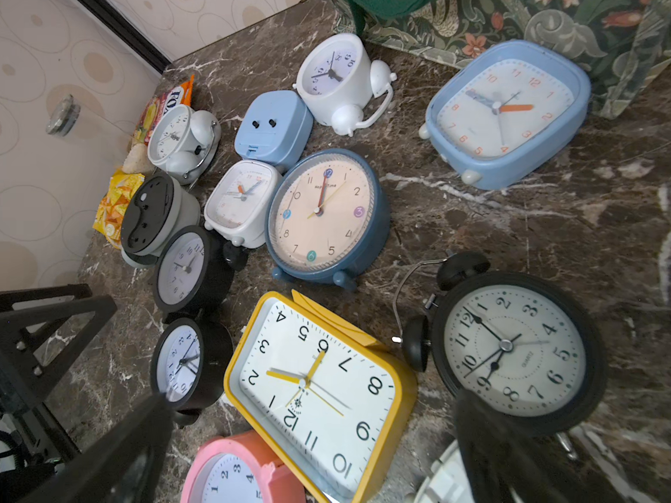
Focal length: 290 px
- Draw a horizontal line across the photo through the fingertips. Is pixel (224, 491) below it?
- yes
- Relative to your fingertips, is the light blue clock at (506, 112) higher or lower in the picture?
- higher
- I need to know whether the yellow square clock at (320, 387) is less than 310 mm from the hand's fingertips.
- yes
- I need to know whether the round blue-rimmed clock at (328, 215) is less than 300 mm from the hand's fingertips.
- yes
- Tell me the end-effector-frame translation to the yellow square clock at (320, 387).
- right by 6 mm, down by 108 mm, forward by 93 mm
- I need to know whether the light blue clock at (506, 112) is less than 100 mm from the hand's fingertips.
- no
